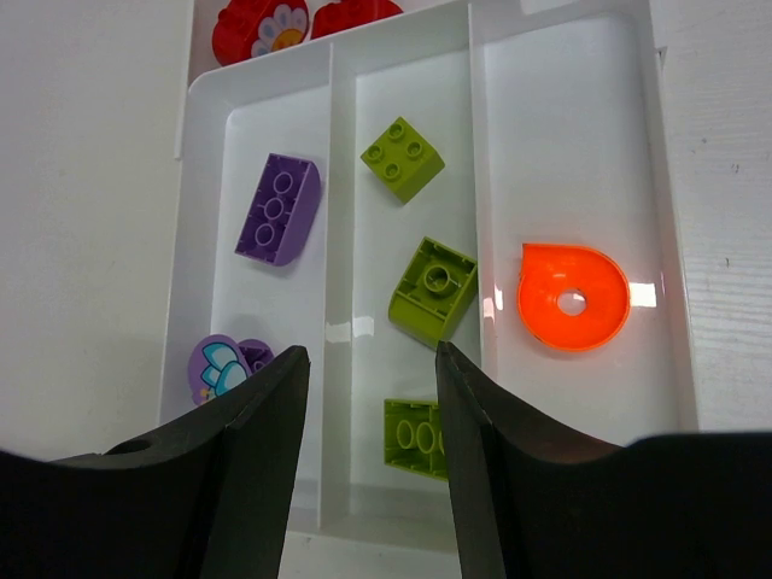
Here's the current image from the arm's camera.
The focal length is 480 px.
**Question:** In a swap of the lime-green brick at 403,159 and the purple brick at 278,226, is the lime-green brick at 403,159's trip across the image toward the left or right?
a) left b) right
**Answer:** a

**Question:** If the aim is to nudge the purple brick at 278,226 so it ends up nearer the lime green brick at 414,446, should the gripper contact the purple brick at 278,226 on its right or left side from the camera's perspective?
a) left b) right
**Answer:** a

**Question:** Where would you grab the white tray at 537,107, its right or left side, to pull it in toward the middle of the image?
a) left b) right
**Answer:** a

